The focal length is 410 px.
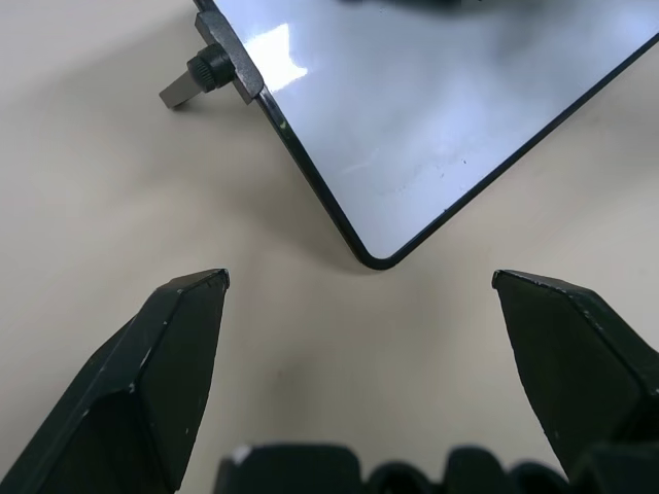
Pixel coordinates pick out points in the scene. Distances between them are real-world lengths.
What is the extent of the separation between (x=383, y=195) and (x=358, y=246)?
0.020 m

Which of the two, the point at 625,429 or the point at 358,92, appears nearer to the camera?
the point at 625,429

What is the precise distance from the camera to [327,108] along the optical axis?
0.132 meters

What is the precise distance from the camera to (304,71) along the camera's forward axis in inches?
5.08

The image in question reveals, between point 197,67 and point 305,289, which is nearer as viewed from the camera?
point 197,67

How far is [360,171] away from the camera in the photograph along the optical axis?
0.136m

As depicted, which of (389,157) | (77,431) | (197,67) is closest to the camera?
(77,431)

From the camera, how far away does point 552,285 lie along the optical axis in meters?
0.082

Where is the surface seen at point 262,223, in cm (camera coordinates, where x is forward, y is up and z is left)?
(14.5, 0.9, 2.4)

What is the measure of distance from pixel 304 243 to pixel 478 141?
7.8cm

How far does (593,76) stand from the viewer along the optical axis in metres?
0.180

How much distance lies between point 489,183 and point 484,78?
40 mm

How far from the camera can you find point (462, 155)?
0.503ft

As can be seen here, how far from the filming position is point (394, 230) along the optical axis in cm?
14.2

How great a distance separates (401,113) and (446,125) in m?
0.020

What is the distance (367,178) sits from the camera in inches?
5.39

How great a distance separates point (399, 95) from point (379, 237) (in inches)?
1.99

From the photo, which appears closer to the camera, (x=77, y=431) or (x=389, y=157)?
(x=77, y=431)

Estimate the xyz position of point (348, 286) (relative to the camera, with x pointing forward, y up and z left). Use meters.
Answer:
(0.145, -0.013, -0.007)

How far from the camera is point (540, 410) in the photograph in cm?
8.5

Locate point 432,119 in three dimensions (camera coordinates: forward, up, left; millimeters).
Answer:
(147, 47, -38)

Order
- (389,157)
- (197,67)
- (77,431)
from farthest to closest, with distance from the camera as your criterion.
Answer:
(389,157), (197,67), (77,431)

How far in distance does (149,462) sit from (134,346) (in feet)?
0.062
